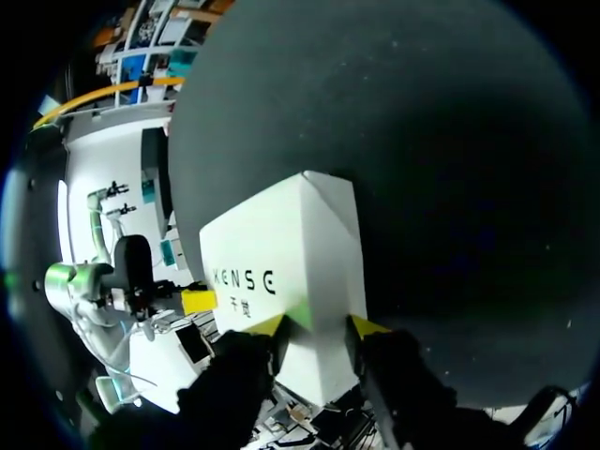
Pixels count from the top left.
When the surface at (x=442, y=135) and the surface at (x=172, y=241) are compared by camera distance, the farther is the surface at (x=172, y=241).
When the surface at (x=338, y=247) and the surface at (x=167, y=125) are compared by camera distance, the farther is the surface at (x=167, y=125).
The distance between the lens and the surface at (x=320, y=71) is 11 centimeters.
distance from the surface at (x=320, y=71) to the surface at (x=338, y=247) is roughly 13 centimeters
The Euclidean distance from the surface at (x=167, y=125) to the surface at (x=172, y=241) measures 205 centimeters.
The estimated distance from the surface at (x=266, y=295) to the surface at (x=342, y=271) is 5 centimeters.
